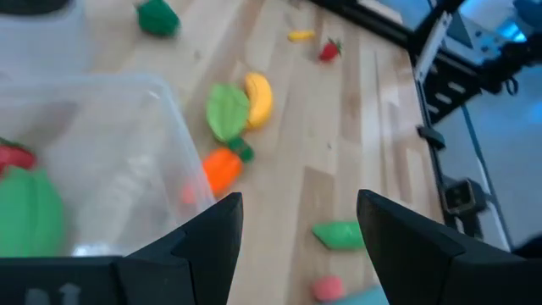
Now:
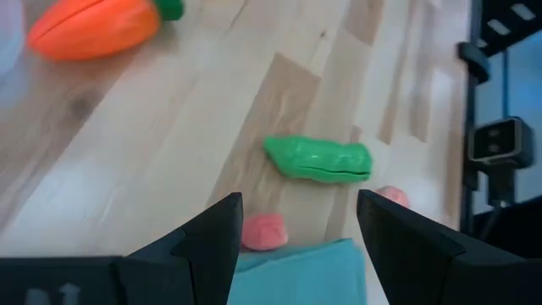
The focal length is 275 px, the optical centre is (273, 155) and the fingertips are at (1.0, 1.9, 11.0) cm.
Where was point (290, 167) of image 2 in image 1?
[334, 242]
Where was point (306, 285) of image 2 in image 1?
out of view
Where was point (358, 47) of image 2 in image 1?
[353, 148]
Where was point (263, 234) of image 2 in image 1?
[326, 290]
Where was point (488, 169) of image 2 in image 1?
[459, 215]
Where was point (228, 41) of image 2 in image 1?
[275, 166]
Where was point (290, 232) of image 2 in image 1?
[342, 287]
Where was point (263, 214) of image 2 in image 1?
[323, 277]
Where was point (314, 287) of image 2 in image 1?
out of view
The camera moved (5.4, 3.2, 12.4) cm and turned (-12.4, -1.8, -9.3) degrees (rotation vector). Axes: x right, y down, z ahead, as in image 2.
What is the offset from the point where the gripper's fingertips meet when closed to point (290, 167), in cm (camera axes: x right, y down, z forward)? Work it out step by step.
Same point in image 1: (334, 242)
Lens distortion: small
Corrected for the turn = (334, 242) rotated by (12.4, 1.8, 9.3) degrees = (330, 189)
Shift in x = 330 − 290 = 40 px
Pixels from centre = 330 − 273 = 57 px
Depth = (focal length × move right − pixels from centre × move ahead) ÷ shift = (275 × 5.4 − 57 × 12.4) ÷ 40 = (1485 − 706.8) ÷ 40 = 778.2 ÷ 40 = 19.5 cm
Right of the camera = (x − centre x) × depth ÷ focal length = (290 − 273) × 19.5 ÷ 275 = 1.2 cm
Down from the camera = (y − centre y) × depth ÷ focal length = (167 − 155) × 19.5 ÷ 275 = 0.9 cm
Offset = (right, down, depth) − fingertips = (1.2, 0.9, 19.5) − (1.0, 1.9, 11.0) = (0.2, -1.0, 8.5) cm
Between the fingers? no
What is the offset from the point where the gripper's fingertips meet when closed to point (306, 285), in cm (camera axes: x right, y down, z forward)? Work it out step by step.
Same point in image 1: out of view, so can't triangulate
Depth ≈ 17.3 cm
Right of the camera = (x − centre x) × depth ÷ focal length = (306 − 273) × 17.3 ÷ 275 = 2.1 cm
Down from the camera = (y − centre y) × depth ÷ focal length = (285 − 155) × 17.3 ÷ 275 = 8.2 cm
Offset = (right, down, depth) − fingertips = (2.1, 8.2, 17.3) − (1.0, 1.9, 11.0) = (1.1, 6.3, 6.3) cm
Between the fingers? no
